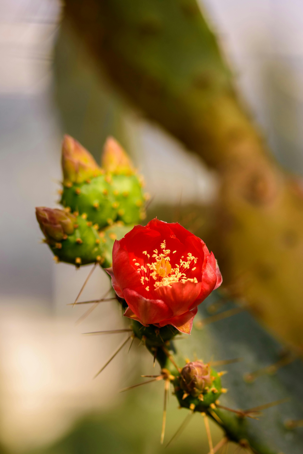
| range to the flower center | 23.4 cm. |
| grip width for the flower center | 2.8 cm. |
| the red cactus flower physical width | 5.1 cm. |
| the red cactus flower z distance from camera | 23.1 cm. |
